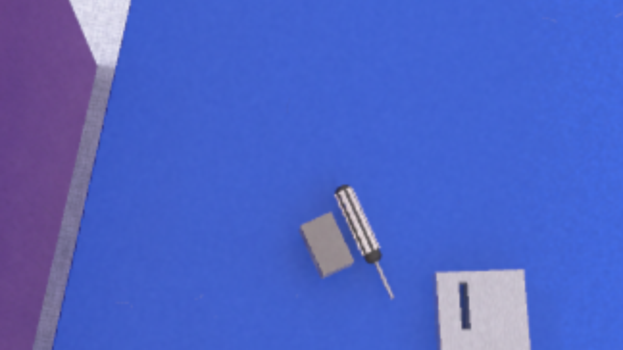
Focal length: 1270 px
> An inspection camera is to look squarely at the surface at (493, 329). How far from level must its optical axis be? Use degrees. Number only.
90
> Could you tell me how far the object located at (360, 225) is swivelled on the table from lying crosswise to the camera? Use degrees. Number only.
66
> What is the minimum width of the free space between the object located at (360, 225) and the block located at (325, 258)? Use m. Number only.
0.012
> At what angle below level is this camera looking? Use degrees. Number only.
79
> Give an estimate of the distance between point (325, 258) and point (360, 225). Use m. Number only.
0.049
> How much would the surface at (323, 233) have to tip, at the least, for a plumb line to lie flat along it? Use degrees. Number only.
90
